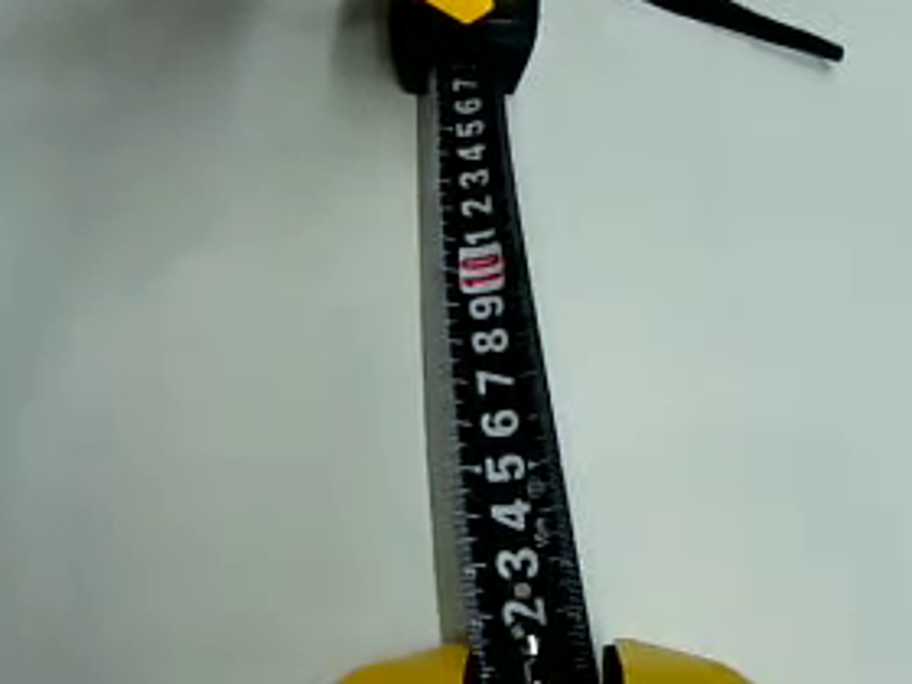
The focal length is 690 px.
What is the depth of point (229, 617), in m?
0.120
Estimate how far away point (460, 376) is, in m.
0.149
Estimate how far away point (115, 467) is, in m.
0.131
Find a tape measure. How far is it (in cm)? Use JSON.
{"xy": [513, 526], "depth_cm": 13.0}
